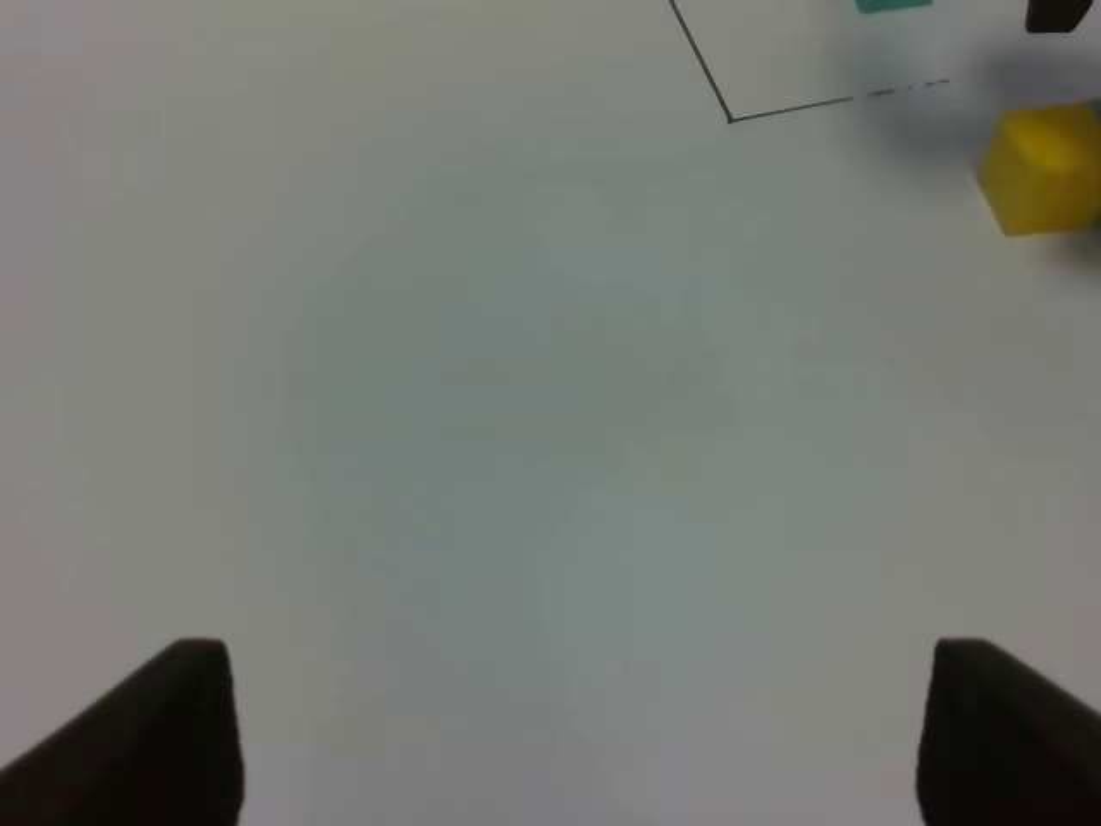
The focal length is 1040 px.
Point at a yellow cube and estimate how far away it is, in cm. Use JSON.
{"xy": [1041, 167], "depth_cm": 46.7}
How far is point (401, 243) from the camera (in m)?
0.489
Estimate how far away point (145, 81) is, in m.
0.573
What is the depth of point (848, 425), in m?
0.419
